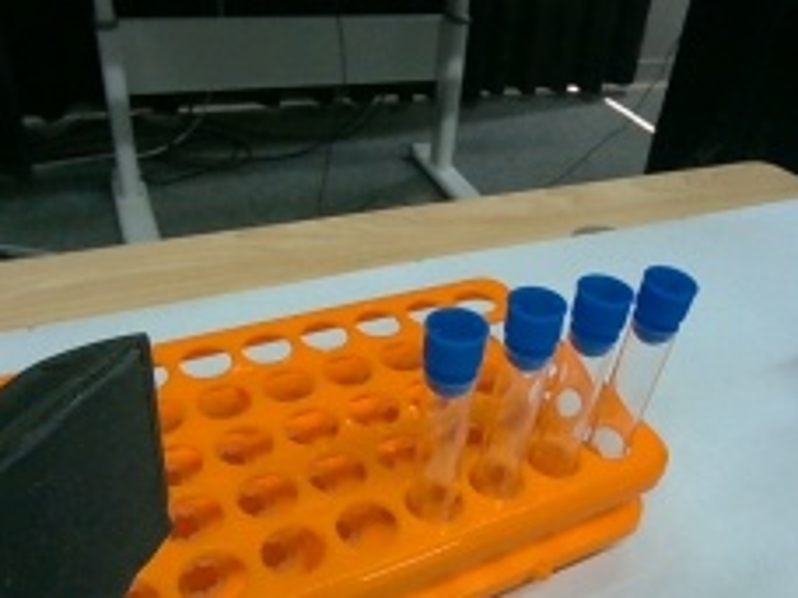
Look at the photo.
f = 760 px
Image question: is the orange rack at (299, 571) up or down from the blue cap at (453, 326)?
down
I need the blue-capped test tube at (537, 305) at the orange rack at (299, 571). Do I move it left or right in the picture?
left
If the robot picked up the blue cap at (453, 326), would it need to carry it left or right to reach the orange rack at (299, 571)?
left
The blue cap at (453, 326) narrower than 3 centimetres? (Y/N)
Y
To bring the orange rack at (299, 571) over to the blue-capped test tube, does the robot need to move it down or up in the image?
up
